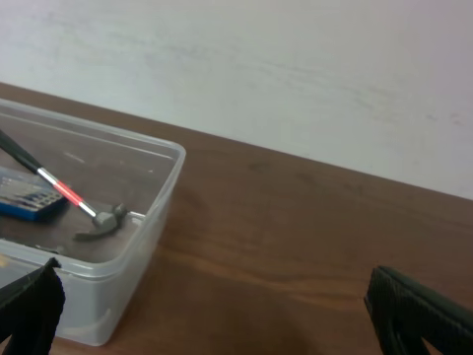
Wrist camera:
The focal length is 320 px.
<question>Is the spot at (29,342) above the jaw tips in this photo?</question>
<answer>no</answer>
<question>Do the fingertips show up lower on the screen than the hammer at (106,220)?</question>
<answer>yes</answer>
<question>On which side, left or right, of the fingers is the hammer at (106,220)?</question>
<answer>left</answer>
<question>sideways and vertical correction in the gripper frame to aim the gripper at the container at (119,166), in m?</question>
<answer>0.105 left / 0.067 down</answer>
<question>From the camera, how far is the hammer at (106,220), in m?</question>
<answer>0.344</answer>
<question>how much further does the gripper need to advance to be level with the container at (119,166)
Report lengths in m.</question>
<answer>0.257</answer>
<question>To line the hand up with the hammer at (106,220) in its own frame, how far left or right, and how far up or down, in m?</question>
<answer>0.115 left / 0.115 down</answer>
